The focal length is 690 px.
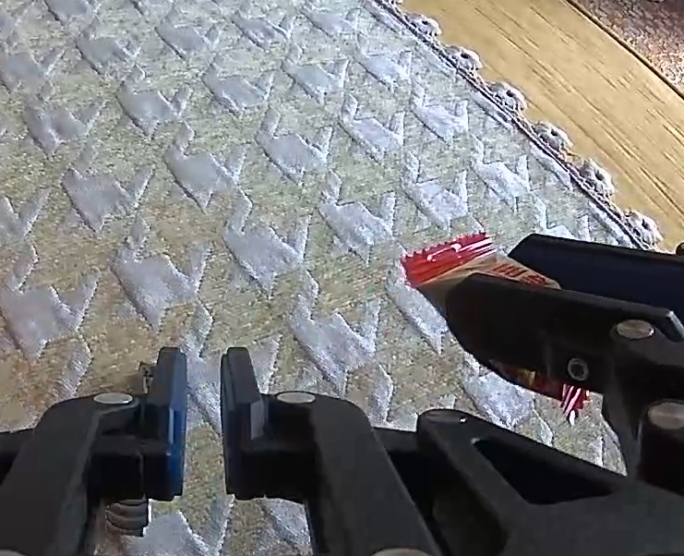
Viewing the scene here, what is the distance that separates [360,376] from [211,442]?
5.9 cm

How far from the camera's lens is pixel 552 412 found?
0.833 ft

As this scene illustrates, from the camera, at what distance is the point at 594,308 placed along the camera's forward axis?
128mm

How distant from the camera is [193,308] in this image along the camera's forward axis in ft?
0.780

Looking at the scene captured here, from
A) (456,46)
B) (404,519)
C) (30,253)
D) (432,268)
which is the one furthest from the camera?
(456,46)

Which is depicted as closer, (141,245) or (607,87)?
(141,245)

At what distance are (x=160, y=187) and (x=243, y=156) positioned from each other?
1.61 inches

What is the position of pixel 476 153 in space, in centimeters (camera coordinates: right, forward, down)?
(6.7, 33.3, -5.9)

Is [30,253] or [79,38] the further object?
[79,38]

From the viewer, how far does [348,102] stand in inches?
12.97

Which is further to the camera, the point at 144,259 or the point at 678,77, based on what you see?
the point at 678,77

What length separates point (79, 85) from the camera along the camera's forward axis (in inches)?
11.31

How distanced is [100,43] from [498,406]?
0.804 ft

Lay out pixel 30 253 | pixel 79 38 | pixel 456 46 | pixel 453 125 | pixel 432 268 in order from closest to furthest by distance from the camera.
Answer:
pixel 432 268
pixel 30 253
pixel 79 38
pixel 453 125
pixel 456 46

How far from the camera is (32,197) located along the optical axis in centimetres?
24.4

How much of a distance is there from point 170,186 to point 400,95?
13.7 centimetres

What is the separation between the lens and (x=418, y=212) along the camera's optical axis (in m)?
0.297

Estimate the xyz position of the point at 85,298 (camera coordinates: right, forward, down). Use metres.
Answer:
(-0.087, 0.226, 0.008)

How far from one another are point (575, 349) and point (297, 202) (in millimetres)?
170

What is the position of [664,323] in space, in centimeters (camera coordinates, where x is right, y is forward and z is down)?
(5.9, 11.7, 1.0)

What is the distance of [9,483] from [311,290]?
0.186 m

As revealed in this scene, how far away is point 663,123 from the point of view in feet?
1.360

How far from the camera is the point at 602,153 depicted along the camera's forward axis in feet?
1.206
